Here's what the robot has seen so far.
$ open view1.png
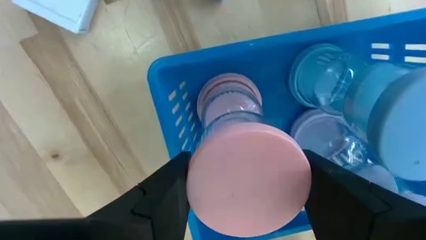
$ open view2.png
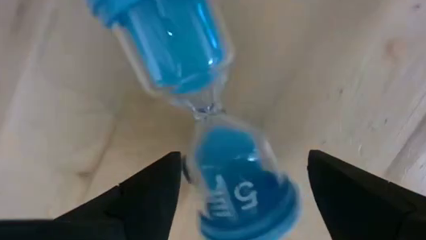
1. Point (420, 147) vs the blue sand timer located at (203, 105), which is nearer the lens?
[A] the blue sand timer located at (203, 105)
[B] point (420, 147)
A
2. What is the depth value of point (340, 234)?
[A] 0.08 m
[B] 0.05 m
A
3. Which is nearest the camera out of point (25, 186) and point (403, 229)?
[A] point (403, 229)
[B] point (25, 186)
A
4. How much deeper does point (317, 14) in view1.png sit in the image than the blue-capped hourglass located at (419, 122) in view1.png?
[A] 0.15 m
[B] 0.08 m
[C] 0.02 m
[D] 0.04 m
B
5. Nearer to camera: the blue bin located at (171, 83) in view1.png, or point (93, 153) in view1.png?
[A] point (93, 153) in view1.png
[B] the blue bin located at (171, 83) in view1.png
B
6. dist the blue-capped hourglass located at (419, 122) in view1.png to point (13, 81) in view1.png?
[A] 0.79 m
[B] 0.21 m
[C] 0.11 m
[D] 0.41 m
B
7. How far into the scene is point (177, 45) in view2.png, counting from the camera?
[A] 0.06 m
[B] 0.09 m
B
